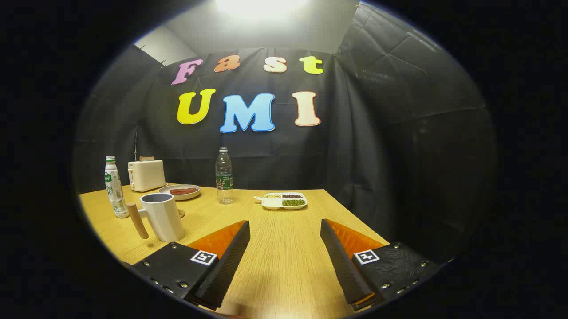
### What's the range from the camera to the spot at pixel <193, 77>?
78.6 cm

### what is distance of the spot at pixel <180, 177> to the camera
79.2 cm

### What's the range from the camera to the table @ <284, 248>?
23.4 cm

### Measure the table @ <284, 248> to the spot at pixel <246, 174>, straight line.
67.1 cm

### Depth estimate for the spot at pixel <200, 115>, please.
81.1 cm

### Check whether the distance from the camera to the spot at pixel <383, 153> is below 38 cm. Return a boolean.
False

